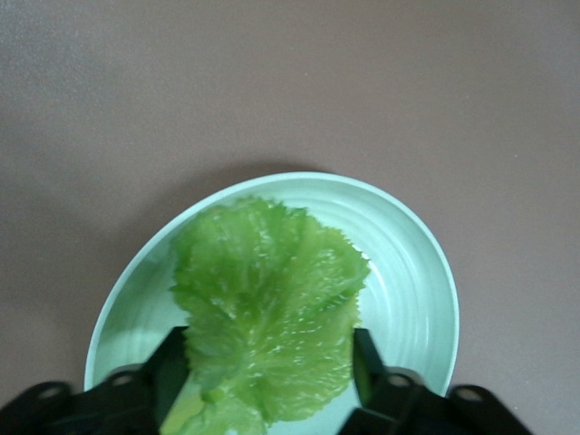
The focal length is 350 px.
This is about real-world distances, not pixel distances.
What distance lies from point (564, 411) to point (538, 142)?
0.229 meters

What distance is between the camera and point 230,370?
0.500ft

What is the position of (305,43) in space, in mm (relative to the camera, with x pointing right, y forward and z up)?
(7, 182, 93)

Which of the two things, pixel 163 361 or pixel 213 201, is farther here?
pixel 213 201

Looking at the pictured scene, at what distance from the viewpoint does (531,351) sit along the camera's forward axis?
0.891ft

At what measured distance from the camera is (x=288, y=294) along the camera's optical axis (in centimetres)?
16.0

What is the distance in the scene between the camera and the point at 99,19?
151 mm

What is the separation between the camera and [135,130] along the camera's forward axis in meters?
0.162

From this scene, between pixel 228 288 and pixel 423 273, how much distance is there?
0.115 m

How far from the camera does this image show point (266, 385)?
163 mm

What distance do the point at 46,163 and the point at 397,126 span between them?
7.09 inches

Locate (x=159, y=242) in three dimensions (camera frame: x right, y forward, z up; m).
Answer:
(-0.055, 0.145, -0.009)

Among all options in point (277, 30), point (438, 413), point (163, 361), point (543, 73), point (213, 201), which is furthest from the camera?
point (543, 73)

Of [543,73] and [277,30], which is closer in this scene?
[277,30]

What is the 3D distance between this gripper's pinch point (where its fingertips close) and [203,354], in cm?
3.2

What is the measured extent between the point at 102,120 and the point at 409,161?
0.165 metres

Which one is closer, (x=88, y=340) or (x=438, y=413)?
(x=438, y=413)

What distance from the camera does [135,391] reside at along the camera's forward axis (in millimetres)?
106

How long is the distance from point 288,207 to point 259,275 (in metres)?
0.035

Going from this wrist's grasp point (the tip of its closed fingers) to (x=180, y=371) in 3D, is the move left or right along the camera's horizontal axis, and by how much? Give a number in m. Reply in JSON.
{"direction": "left", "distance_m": 0.036}

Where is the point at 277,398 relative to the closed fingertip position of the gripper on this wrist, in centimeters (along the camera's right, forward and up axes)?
(0.3, 0.0, -2.1)

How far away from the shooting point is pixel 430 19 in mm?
203

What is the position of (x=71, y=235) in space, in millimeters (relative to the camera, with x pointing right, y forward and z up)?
(-102, 160, -6)

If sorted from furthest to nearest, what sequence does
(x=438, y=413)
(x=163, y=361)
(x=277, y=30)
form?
(x=277, y=30), (x=163, y=361), (x=438, y=413)

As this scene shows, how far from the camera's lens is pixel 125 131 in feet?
0.528

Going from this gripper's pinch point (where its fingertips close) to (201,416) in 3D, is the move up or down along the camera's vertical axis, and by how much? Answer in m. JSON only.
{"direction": "down", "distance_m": 0.024}

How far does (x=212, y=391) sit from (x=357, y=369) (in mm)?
64
